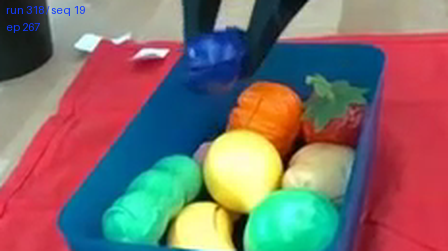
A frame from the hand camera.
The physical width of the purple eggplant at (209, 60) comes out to 3 centimetres.
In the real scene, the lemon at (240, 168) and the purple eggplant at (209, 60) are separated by 6 centimetres, point to point.
